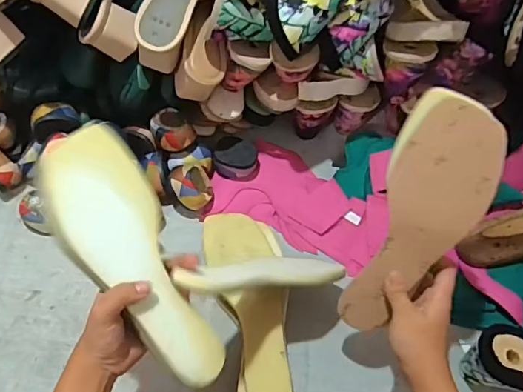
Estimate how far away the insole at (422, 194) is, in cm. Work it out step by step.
Opposite edges: (455, 92), (371, 329)
Physical size ≈ 23.8 cm
Size in pixels = √((455 − 371)² + (329 − 92)²) = 251 px
Focal length ≈ 470 px
Depth = focal length × physical size / size in pixels = 470 × 23.8 / 251 = 44.6 cm
